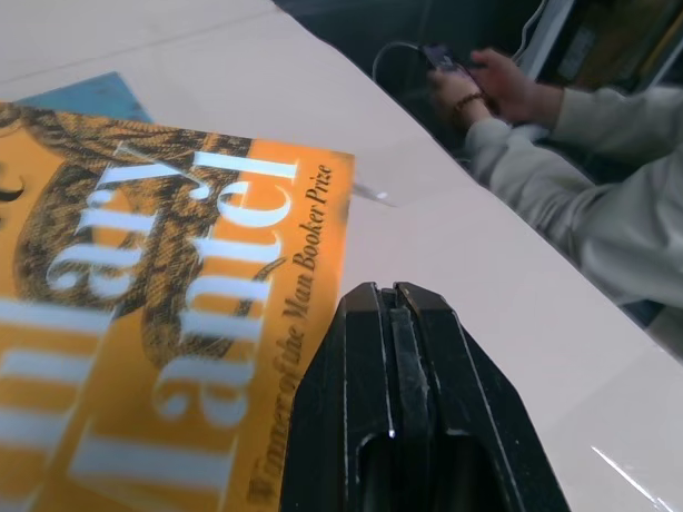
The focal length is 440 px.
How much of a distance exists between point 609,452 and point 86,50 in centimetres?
41.2

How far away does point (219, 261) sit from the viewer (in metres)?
0.127

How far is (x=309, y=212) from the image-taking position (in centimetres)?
13.8

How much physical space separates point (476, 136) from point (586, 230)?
0.845 feet

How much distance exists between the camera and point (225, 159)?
149mm

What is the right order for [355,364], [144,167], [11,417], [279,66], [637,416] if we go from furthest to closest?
[279,66] > [637,416] > [144,167] > [11,417] > [355,364]

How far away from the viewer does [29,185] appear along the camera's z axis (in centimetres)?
13.2

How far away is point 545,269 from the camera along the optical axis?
0.786ft

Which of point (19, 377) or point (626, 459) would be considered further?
point (626, 459)

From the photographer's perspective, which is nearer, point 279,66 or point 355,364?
point 355,364

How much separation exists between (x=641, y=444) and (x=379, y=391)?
7.44 inches

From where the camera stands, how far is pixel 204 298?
0.119 metres

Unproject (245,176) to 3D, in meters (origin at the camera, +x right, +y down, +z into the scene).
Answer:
(-0.032, -0.026, 0.145)

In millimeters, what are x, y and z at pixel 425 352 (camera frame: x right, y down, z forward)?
(13, 15, 69)

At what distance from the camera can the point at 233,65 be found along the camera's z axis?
1.085ft

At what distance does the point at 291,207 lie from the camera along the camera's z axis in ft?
0.455

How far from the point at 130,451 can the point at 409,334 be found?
7.2 cm

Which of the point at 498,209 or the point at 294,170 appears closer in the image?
the point at 294,170

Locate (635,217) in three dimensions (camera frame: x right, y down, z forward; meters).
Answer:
(0.275, -0.036, 0.405)

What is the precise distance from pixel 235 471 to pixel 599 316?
20.4cm

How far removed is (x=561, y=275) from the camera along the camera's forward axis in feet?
0.783

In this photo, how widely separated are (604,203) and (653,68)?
0.627 meters

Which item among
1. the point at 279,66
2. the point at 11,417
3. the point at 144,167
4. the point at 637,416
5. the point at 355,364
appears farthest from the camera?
the point at 279,66
